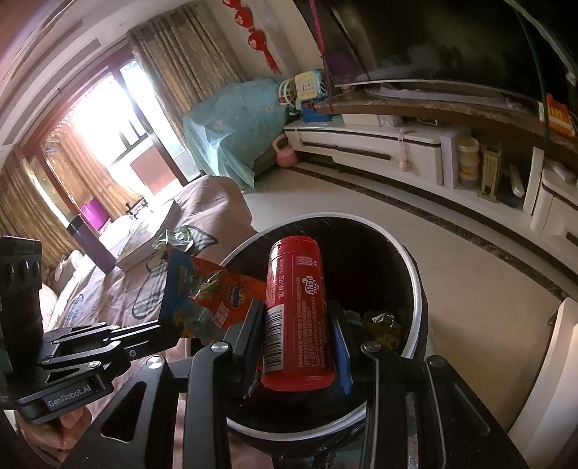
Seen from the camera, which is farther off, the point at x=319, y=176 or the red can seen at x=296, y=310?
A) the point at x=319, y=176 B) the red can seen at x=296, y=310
A) the point at x=319, y=176
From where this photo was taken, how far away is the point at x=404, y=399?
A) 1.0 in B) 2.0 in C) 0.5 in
B) 2.0 in
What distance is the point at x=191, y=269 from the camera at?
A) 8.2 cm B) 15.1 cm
B) 15.1 cm
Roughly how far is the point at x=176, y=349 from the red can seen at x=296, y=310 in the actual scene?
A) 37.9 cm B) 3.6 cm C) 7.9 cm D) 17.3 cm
D) 17.3 cm
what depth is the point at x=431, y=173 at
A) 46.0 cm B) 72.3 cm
B) 72.3 cm
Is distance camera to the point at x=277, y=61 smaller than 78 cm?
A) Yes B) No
B) No
